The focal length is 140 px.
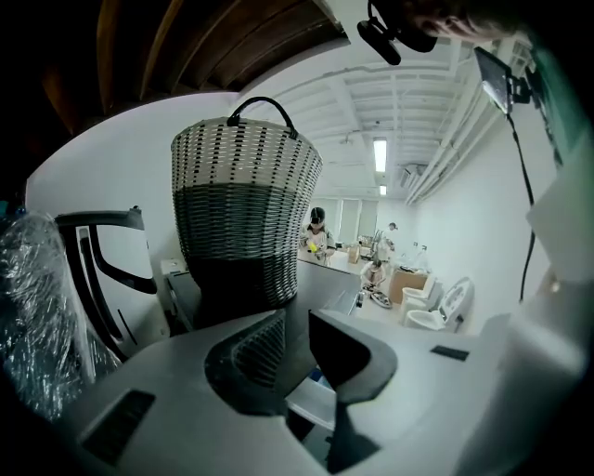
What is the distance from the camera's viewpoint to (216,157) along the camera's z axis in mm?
221

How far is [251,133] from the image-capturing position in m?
0.224

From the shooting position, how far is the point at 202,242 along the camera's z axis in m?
0.259

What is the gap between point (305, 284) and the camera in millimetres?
488

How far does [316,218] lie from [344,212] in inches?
143.27

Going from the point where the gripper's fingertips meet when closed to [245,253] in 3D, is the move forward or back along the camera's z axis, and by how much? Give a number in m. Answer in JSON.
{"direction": "forward", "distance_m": 0.167}

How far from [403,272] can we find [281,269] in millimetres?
2849

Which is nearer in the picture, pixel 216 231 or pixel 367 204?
pixel 216 231

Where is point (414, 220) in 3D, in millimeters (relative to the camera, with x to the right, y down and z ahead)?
(3726, -589, 3623)

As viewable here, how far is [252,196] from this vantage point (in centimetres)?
25.7

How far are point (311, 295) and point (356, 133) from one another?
7.129 feet

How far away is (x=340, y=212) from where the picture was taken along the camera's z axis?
4.988m

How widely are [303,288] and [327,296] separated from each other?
0.270ft

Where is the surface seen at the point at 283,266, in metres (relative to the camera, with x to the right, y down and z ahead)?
(-0.032, 0.068, 0.348)

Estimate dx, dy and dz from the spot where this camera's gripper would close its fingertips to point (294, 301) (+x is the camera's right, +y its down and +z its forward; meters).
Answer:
(-0.012, 0.122, 0.265)

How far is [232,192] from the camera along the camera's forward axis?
241 mm

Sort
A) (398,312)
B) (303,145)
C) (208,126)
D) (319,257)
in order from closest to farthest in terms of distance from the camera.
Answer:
(208,126), (303,145), (319,257), (398,312)

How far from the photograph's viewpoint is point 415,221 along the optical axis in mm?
3597

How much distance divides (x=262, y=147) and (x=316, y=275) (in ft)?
1.637

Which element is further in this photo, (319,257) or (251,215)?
(319,257)

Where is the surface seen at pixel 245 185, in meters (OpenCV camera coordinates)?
(-0.096, -0.102, 0.246)

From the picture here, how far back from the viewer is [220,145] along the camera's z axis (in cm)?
21.4

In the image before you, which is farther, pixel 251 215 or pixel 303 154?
pixel 303 154

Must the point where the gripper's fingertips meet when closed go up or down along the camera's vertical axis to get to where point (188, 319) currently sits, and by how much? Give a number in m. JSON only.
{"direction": "down", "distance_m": 0.124}

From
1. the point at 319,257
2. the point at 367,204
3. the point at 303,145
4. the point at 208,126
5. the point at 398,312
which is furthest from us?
the point at 367,204

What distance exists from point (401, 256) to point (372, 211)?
5.756ft

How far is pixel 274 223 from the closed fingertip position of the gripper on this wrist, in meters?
0.216
